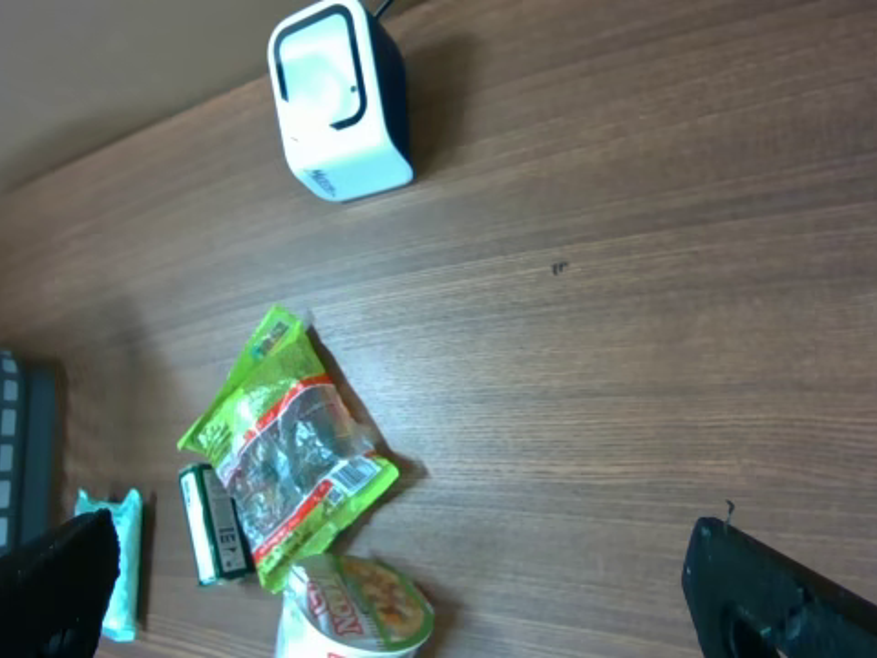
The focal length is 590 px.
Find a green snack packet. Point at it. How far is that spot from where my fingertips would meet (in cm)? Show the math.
Where the fingertips would meet: at (398, 545), depth: about 9.5 cm
Green snack packet: at (285, 446), depth: about 43.5 cm
Forward = object depth - fingertip depth = 43.5 - 9.5 = 34.0 cm
Right of the fingertips: about -8.3 cm
Down from the fingertips: about 5.3 cm
Total distance = sqrt(forward^2 + right^2 + down^2) = sqrt(34.0^2 + (-8.3)^2 + 5.3^2) = 35.4 cm
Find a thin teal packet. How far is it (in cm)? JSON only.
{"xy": [119, 629], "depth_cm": 51.2}
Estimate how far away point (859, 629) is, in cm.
6.1
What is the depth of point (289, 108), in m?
0.441
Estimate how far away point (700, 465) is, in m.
0.327
